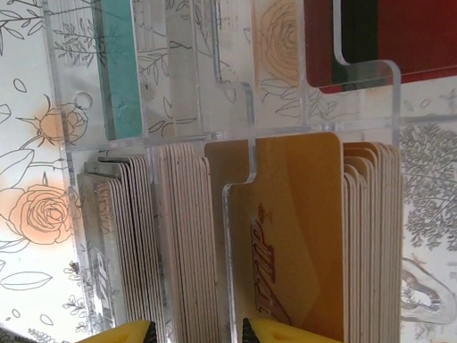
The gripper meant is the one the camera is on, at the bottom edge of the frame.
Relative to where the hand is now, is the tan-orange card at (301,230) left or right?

Looks like right.

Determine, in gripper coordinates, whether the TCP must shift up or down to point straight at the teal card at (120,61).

The gripper should go up.

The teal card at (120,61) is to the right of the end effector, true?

No

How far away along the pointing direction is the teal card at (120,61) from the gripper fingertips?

Around 9 cm forward.

